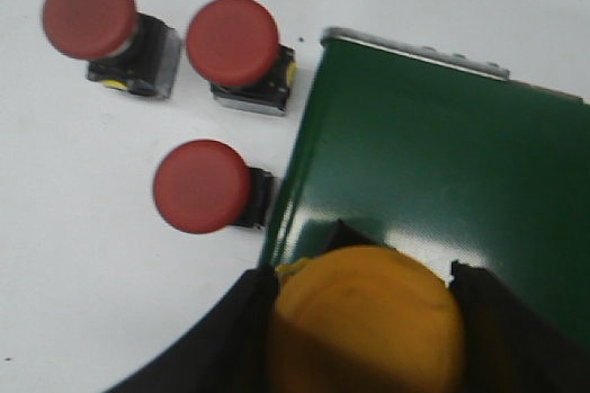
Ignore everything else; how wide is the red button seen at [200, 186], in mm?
38 mm.
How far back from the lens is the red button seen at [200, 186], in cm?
21.9 cm.
